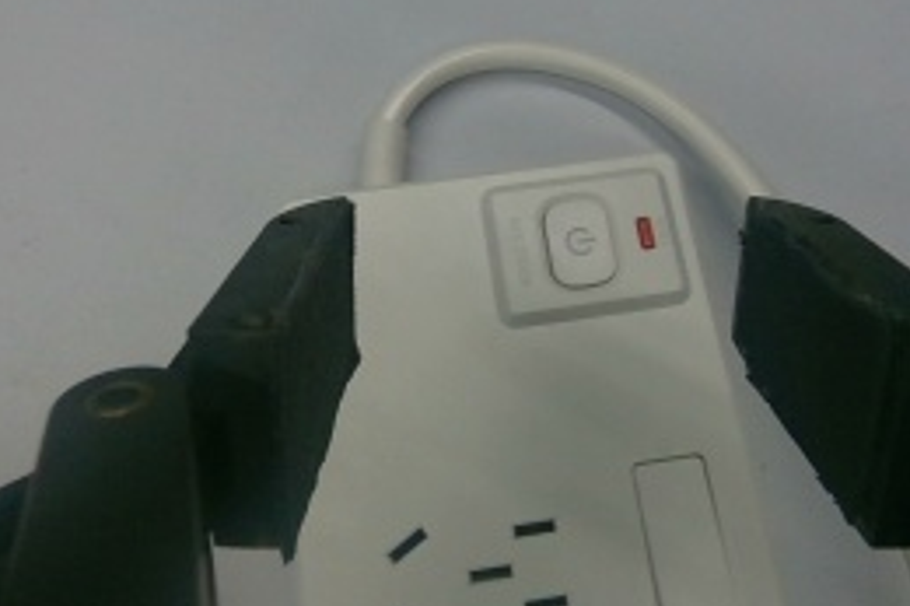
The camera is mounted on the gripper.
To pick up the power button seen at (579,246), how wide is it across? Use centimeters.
1.3 centimeters
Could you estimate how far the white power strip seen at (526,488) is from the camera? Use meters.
0.138 meters
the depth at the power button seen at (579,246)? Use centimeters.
15.0 centimeters
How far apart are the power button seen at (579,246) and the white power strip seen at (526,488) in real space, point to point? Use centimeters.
4.6 centimeters
